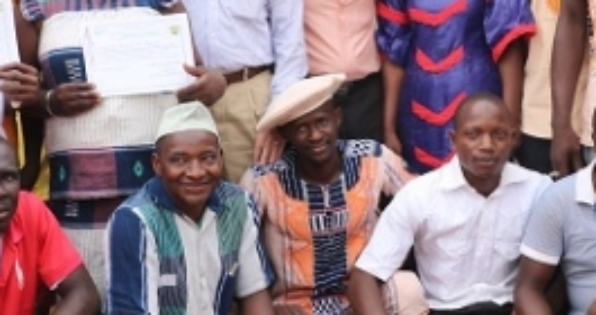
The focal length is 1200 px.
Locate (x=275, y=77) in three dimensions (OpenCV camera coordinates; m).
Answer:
(-0.08, -0.28, 4.22)

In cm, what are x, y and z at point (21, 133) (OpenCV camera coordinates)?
(-96, -8, 410)

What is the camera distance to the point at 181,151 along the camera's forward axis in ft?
12.2

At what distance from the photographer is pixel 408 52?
14.3ft

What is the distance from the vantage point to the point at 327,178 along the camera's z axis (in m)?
4.19

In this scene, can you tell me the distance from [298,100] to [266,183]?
0.39m

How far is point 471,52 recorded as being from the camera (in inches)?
169

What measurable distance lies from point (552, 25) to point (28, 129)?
6.18ft

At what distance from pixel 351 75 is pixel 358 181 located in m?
0.43

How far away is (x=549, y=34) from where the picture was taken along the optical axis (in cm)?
429

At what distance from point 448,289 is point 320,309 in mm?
458

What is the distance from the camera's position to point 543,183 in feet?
13.5

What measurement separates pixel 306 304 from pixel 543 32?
50.6 inches

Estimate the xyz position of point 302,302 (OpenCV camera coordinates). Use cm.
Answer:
(2, 51, 423)

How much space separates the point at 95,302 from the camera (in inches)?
144

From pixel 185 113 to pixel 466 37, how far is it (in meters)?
1.12

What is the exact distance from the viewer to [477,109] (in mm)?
3936

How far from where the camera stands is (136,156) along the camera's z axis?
392 cm
